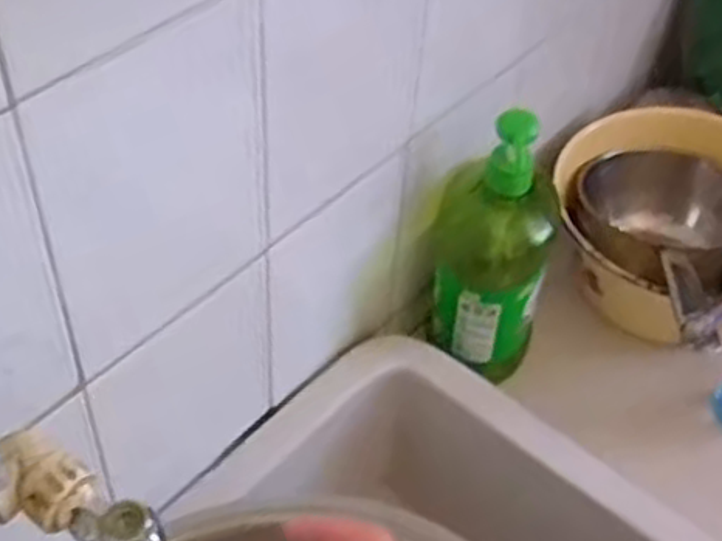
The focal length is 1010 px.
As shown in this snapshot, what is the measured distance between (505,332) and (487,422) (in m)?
0.086

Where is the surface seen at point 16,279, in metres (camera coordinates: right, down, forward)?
(-0.164, 0.004, 0.484)

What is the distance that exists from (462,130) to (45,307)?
0.408 meters

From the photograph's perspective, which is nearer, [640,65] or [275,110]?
[275,110]

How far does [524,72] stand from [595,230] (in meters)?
0.162

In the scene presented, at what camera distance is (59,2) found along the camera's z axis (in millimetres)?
415

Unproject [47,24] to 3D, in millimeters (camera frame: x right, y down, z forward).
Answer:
(-129, -101, 418)

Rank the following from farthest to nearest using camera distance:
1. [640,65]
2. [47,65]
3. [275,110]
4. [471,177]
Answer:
1. [640,65]
2. [471,177]
3. [275,110]
4. [47,65]

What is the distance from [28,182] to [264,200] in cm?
18.0

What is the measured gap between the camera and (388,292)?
2.658 ft

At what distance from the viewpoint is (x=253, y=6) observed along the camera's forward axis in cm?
52.5

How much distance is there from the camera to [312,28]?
22.41 inches

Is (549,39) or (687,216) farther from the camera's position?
(687,216)

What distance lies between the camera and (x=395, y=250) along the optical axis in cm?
80.3

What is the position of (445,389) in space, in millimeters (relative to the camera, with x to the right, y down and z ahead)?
(67, 94, 795)

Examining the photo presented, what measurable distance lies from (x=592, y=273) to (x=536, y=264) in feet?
0.366

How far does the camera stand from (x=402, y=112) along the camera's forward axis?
0.694 m

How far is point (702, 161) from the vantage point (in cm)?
93.2

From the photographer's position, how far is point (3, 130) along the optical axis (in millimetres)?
440

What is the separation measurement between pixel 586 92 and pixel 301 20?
44.1 cm

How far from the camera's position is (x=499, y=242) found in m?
0.796

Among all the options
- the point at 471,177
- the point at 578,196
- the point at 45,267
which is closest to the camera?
the point at 45,267
